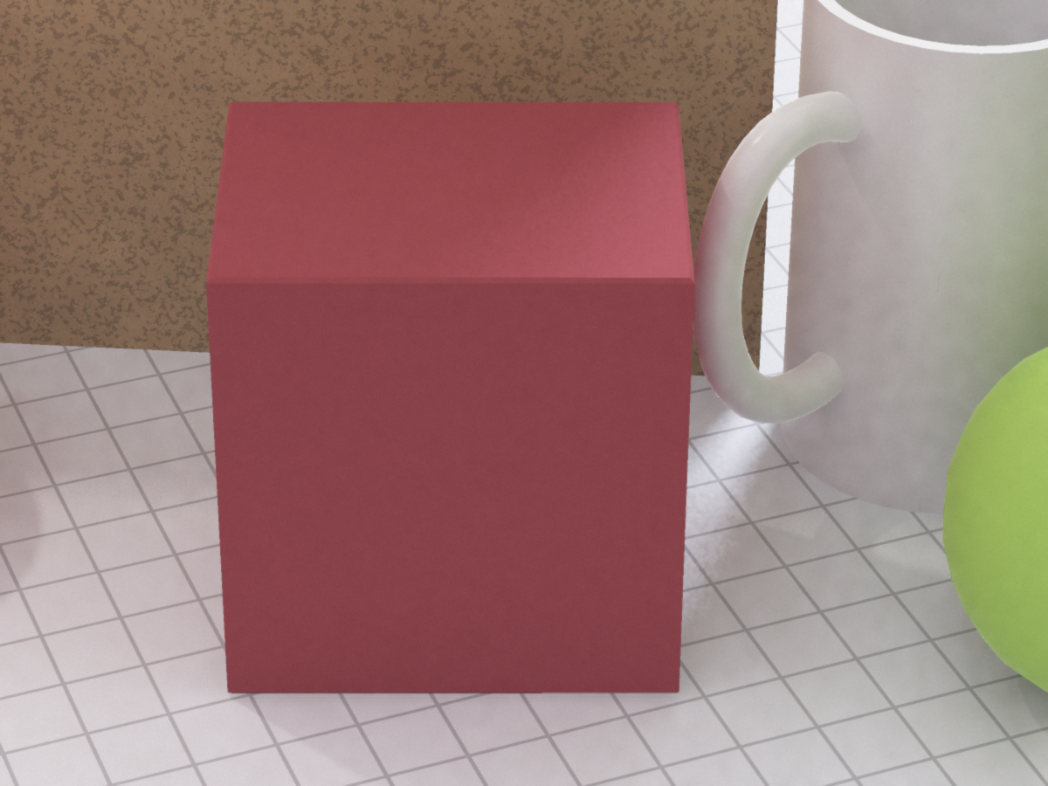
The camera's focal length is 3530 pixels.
farther from camera: point (526, 328) than point (683, 105)? (Y/N)

N

Range to point (340, 184), in centimetres? Reply in plain English.

It's about 66.9 centimetres away.

From the box at (451, 396), how far is the mug at (891, 238), in centimetres? Reply in plain English.

My estimate is 11.0 centimetres.

For this image, is the mug at (891, 238) less than 30 centimetres away from the camera? (Y/N)

N

closest to cam between point (591, 502) and point (695, 230)? Reply in plain English.

I'd say point (591, 502).

